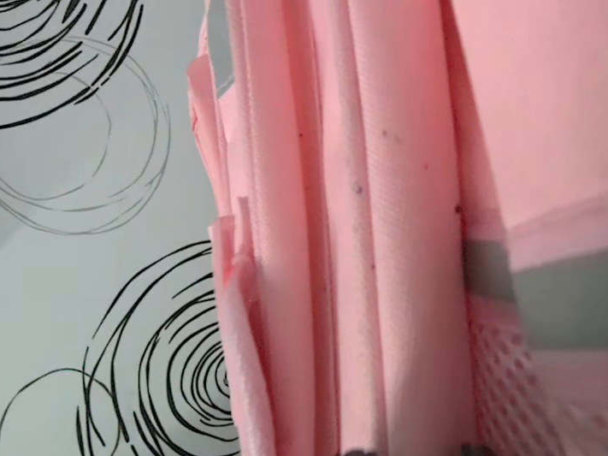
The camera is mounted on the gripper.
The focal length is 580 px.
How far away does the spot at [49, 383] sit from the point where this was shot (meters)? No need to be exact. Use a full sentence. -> The spot at [49, 383] is at a depth of 0.71 meters.
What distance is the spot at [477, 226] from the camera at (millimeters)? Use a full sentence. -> The spot at [477, 226] sits 87 millimeters from the camera.
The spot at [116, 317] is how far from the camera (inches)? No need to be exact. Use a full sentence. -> In this image, the depth of the spot at [116, 317] is roughly 28 inches.
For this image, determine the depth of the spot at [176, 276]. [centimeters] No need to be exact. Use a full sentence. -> Seen from the camera, the spot at [176, 276] lies at a depth of 72 centimeters.
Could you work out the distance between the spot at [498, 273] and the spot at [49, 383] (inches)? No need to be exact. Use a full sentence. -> A straight line from the spot at [498, 273] to the spot at [49, 383] would be 28 inches long.
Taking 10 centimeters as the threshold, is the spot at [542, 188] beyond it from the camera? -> No.
